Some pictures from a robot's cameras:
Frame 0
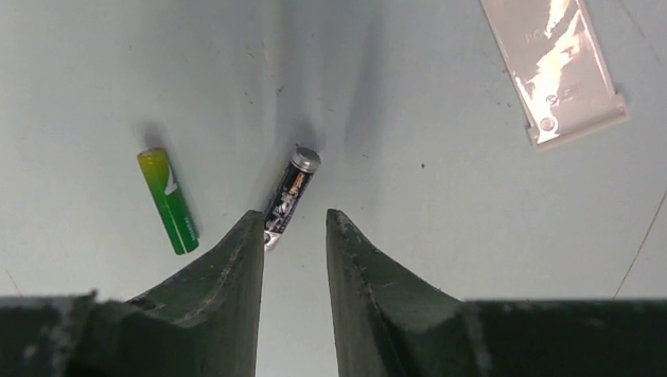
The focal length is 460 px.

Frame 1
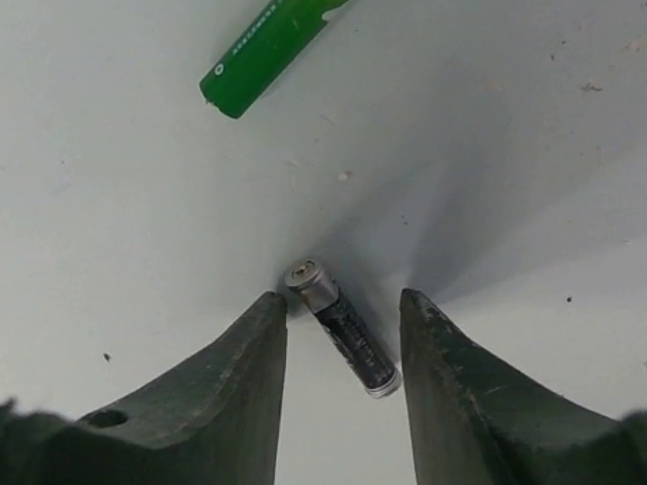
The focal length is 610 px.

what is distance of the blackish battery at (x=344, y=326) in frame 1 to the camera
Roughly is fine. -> Roughly 15 centimetres from the viewpoint.
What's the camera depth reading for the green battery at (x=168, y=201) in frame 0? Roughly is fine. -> Around 17 centimetres.
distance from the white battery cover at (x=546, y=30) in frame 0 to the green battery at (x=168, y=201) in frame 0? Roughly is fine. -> 14 centimetres
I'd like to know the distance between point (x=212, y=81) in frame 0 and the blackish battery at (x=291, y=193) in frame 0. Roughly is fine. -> I'd say 5 centimetres.
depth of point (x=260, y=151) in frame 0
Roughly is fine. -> Roughly 17 centimetres.
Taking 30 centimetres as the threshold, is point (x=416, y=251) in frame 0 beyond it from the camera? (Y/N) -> N
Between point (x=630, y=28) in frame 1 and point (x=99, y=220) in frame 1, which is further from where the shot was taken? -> Point (x=99, y=220) in frame 1 is more distant.
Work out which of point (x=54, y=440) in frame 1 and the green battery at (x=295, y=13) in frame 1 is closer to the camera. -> The closer one is point (x=54, y=440) in frame 1.
